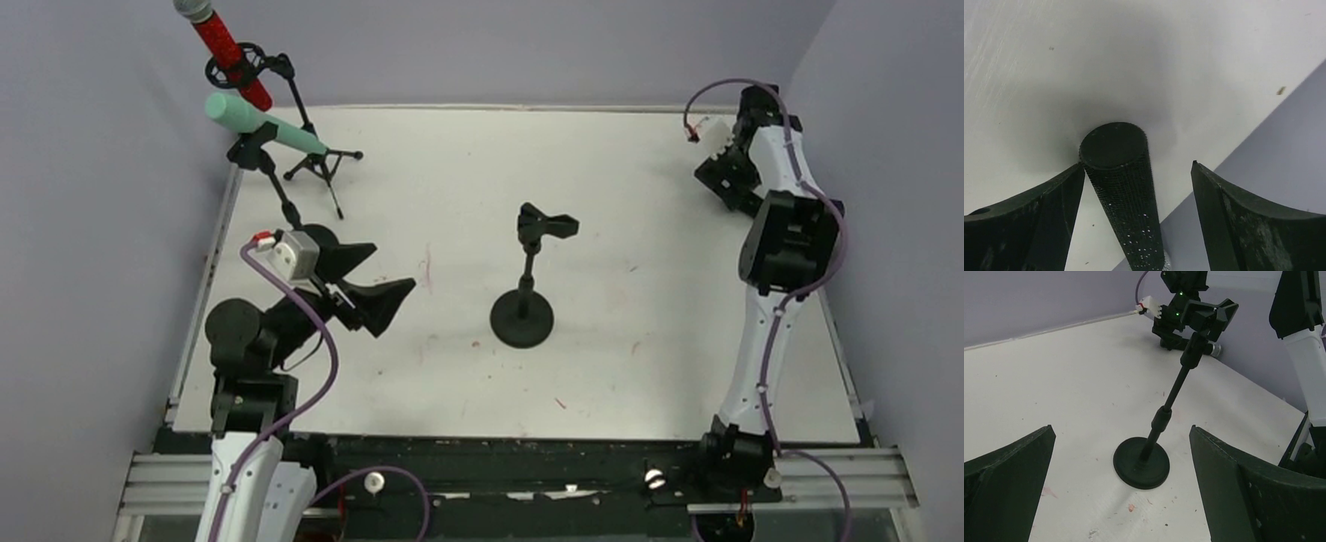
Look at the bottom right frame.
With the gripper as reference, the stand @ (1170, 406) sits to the right.
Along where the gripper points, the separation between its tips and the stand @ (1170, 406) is 0.145 m.
